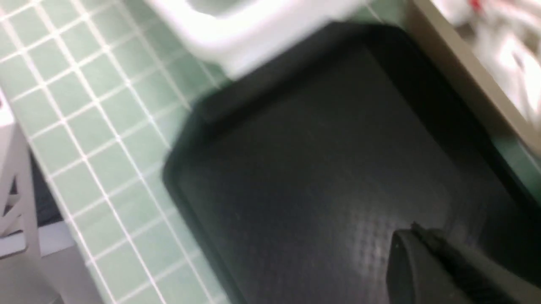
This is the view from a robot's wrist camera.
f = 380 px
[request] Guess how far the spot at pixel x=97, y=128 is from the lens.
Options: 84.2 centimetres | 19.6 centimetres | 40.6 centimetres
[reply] 40.6 centimetres
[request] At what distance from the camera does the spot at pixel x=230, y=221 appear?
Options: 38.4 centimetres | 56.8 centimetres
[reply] 38.4 centimetres
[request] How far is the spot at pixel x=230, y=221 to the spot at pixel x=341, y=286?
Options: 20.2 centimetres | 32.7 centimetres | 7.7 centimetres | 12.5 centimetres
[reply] 12.5 centimetres
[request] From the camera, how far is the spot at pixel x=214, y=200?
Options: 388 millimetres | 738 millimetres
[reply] 388 millimetres
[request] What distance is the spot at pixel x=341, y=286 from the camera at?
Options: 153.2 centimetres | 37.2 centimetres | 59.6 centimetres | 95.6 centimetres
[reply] 37.2 centimetres
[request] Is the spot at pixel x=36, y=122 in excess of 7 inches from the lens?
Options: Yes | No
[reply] Yes
